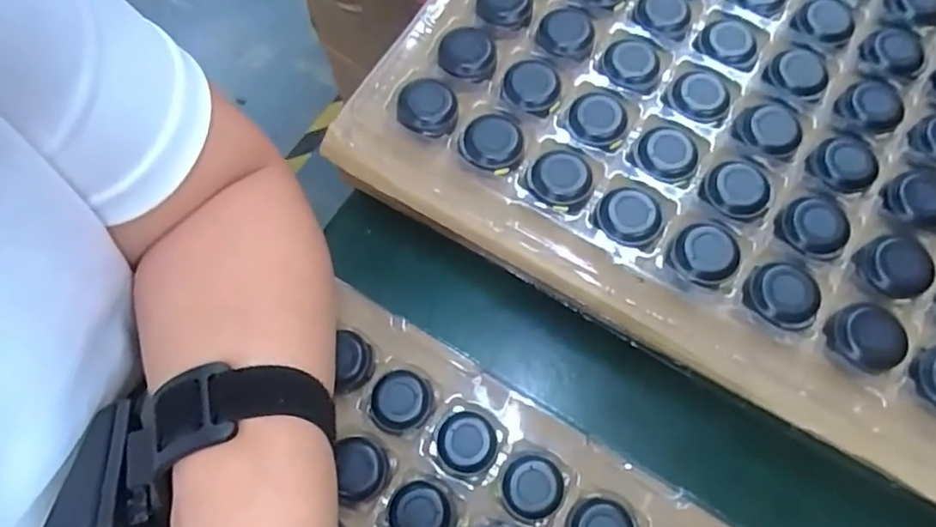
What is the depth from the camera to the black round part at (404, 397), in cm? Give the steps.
Edge pixels: (400, 369), (400, 431)
Actual size across the view ≈ 3.0 cm
Size in the image = 431 - 369 = 62 px
Focal length ≈ 630 px
Distance = focal length × actual size / size in the image = 630 × 3.0 / 62 = 30.5 cm
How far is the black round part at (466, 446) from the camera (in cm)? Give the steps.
Edge pixels: (466, 411), (466, 473)
Actual size across the view ≈ 2.9 cm
Size in the image = 473 - 411 = 62 px
Distance = focal length × actual size / size in the image = 630 × 2.9 / 62 = 29.5 cm
